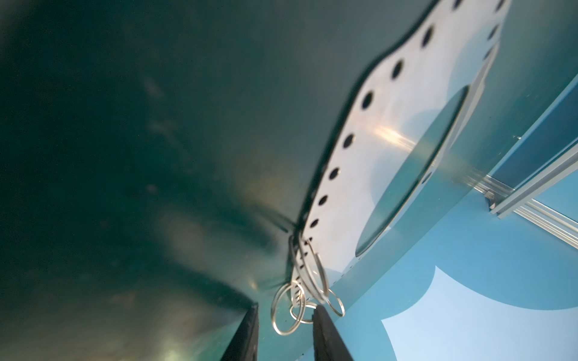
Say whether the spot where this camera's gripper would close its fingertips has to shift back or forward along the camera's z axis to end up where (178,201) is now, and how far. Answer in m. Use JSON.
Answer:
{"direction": "back", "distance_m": 0.057}

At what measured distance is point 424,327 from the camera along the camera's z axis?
1.728ft

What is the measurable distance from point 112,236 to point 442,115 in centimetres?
11.7

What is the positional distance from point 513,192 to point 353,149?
672mm

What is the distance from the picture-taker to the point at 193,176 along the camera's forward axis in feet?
0.117

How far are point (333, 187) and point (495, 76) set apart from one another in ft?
0.339

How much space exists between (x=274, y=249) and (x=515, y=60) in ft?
0.477

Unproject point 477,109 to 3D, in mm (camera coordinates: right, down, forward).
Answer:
(109, -48, 114)

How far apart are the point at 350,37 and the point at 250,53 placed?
20 millimetres

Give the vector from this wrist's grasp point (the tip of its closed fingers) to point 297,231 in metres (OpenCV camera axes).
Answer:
(0.006, -0.040, -0.021)

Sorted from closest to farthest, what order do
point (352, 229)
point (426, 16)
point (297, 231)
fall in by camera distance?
1. point (426, 16)
2. point (297, 231)
3. point (352, 229)

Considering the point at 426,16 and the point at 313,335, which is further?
the point at 313,335

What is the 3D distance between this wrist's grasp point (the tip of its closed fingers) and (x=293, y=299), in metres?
0.025

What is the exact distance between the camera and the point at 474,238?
54.0 centimetres

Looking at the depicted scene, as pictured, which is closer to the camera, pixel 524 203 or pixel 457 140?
pixel 457 140

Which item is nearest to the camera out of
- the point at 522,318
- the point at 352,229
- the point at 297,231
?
the point at 297,231

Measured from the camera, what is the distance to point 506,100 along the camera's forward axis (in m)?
0.142

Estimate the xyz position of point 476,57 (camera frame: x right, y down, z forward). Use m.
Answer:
(0.068, -0.047, 0.072)

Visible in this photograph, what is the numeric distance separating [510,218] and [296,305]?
0.706 m

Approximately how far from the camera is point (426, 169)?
0.419ft

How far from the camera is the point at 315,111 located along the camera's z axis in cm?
4.3

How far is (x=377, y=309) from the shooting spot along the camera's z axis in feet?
1.876

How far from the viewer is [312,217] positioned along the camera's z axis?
0.071 metres

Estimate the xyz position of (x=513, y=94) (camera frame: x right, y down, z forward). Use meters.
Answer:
(0.161, -0.070, 0.143)

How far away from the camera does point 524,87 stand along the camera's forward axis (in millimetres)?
150

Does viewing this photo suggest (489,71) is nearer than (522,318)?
Yes

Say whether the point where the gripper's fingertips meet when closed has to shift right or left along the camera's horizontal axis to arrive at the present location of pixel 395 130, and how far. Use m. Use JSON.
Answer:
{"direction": "right", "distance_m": 0.039}
